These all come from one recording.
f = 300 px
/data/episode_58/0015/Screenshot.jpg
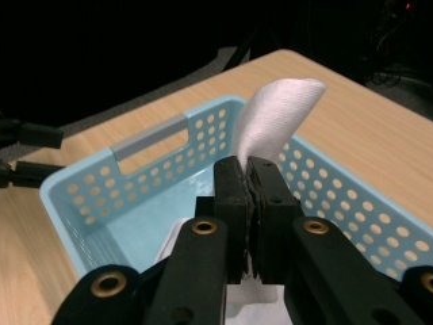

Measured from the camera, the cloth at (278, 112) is 107 mm away.
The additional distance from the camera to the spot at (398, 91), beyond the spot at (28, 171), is 1300 mm.
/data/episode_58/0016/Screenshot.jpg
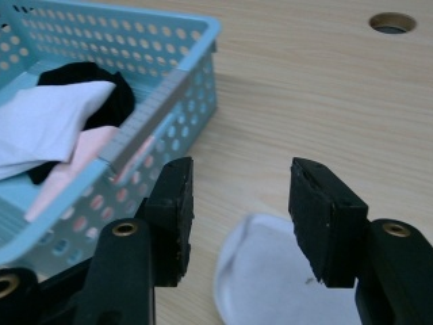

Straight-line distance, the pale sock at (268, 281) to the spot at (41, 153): 202 mm.
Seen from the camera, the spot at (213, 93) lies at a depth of 264 mm.
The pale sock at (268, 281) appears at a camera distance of 180 mm.
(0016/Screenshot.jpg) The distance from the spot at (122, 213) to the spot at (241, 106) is 152 mm.
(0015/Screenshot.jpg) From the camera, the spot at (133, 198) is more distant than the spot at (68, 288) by 43 mm.
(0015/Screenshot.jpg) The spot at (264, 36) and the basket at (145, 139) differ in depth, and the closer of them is the basket at (145, 139).
